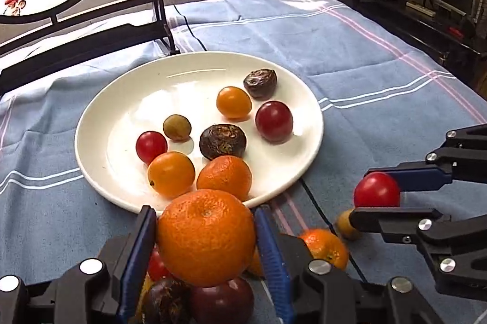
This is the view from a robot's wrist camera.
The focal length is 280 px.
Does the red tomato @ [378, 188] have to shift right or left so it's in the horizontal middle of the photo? left
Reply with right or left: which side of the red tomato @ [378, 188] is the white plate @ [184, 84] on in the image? left
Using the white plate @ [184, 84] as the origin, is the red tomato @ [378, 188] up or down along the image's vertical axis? down
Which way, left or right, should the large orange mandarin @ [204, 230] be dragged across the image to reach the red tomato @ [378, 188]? right
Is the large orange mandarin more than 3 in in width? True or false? false
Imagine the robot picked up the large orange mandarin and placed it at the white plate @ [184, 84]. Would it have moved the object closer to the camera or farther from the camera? farther
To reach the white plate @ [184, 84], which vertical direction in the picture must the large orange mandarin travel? up
